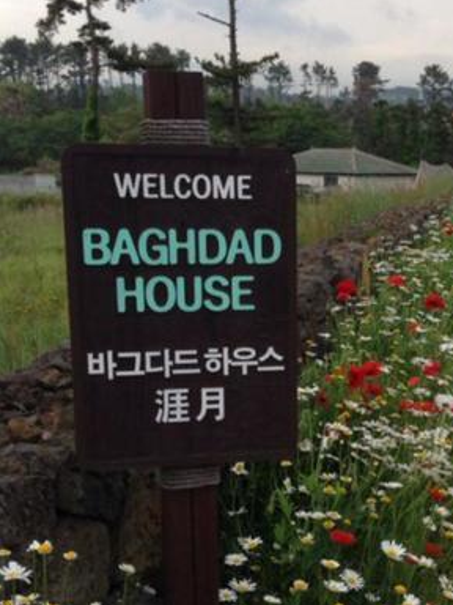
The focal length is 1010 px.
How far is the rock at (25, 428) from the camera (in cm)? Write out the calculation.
Endpoints: (7, 429), (42, 429)
Physical span ≈ 10.9 cm
Span in pixels = 42 − 7 = 35 px
Depth = focal length × physical span / span in pixels = 1010 × 10.9 / 35 = 314.5 cm
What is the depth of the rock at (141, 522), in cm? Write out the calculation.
Endpoints: (140, 472), (140, 573)
Physical span ≈ 29.4 cm
Span in pixels = 573 − 472 = 101 px
Depth = focal length × physical span / span in pixels = 1010 × 29.4 / 101 = 294.0 cm
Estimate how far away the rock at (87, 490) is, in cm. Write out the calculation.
Endpoints: (56, 488), (125, 501)
Physical span ≈ 19.0 cm
Span in pixels = √((125 − 56)² + (501 − 488)²) = 70 px
Depth = focal length × physical span / span in pixels = 1010 × 19.0 / 70 = 274.1 cm
